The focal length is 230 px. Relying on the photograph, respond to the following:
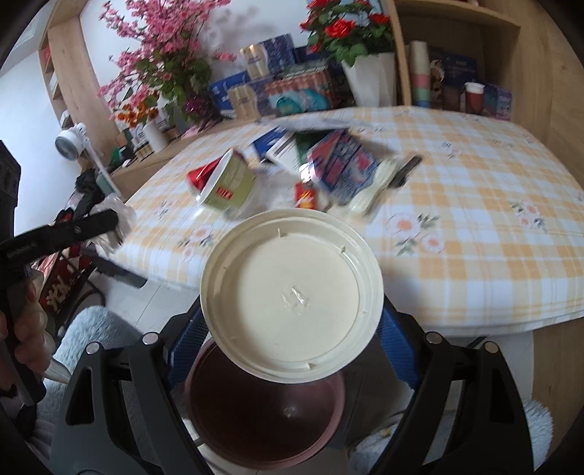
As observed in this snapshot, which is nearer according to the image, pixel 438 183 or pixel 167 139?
pixel 438 183

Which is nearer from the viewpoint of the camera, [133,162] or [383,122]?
[383,122]

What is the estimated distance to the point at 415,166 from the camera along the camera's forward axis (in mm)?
294

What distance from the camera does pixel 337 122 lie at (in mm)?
300

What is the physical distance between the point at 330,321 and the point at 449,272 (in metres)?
0.143

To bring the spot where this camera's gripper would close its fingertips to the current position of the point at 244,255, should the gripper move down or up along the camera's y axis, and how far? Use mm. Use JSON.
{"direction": "up", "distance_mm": 24}

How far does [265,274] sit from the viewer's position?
0.389ft

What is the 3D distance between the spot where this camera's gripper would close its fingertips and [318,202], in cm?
15.6

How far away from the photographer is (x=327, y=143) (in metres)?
0.266

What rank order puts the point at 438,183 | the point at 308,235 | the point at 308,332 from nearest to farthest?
the point at 308,332, the point at 308,235, the point at 438,183

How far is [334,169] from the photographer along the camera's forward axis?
264 mm

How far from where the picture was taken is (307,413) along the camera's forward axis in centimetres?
40.8

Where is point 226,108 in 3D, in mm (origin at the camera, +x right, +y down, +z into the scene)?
(-336, -640, 985)

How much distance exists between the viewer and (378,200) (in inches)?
10.28

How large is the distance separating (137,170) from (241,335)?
1456mm

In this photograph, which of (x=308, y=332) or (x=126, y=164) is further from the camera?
(x=126, y=164)

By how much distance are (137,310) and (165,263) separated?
89.9 cm

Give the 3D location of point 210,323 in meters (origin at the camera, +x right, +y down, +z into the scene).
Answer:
(-0.038, 0.042, 0.094)

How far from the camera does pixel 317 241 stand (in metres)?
0.129

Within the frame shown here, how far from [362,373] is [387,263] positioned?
0.479 meters

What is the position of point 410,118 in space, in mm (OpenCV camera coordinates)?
(285, -278, 437)

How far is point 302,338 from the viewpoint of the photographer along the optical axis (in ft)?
0.315

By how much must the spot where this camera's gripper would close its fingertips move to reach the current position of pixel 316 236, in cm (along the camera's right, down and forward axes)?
(1.2, -3.5, 0.0)

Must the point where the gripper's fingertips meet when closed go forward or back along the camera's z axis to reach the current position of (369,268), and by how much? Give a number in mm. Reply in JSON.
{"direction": "back", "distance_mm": 20}

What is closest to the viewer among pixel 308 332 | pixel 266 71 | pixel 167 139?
pixel 308 332

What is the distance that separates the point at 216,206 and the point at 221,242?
0.173 m

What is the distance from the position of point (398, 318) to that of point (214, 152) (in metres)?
0.612
